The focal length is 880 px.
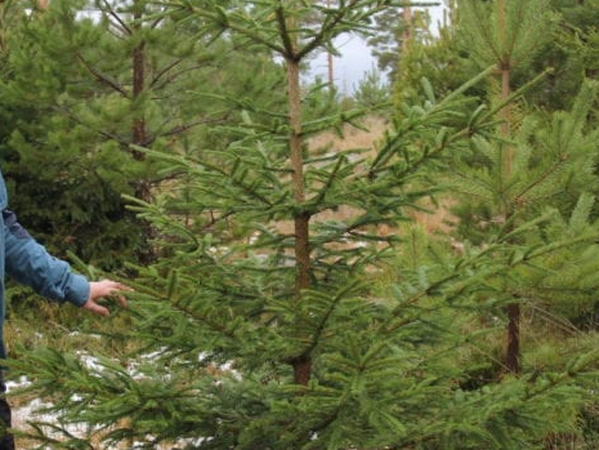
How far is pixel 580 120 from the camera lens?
532 cm

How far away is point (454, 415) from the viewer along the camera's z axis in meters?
2.96

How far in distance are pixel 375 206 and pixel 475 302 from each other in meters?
0.45

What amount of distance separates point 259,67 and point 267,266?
16.2 feet

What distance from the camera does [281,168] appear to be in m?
3.12

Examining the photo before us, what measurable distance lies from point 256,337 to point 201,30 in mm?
1031

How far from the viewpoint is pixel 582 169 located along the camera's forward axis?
5.52m

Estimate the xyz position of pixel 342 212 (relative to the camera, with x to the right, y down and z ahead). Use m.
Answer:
(0.59, -0.19, 13.03)

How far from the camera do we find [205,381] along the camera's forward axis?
3.07 m

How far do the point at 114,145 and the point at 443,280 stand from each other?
4.92 m

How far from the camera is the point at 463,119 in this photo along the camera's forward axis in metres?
3.15

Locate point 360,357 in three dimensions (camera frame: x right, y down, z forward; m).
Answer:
(0.16, 0.37, 2.54)

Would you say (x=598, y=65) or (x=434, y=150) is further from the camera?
(x=598, y=65)

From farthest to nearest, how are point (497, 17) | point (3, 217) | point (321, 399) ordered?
point (497, 17) → point (3, 217) → point (321, 399)

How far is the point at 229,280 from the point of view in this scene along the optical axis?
309 centimetres

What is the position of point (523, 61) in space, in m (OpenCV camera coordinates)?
(1.31, -0.98, 5.48)

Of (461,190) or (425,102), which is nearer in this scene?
(425,102)

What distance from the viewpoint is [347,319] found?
2.99m

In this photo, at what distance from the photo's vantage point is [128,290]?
3039mm

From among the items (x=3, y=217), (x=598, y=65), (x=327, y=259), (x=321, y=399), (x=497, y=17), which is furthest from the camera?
(x=598, y=65)

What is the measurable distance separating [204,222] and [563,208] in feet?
9.59

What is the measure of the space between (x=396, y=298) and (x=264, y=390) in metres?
0.54
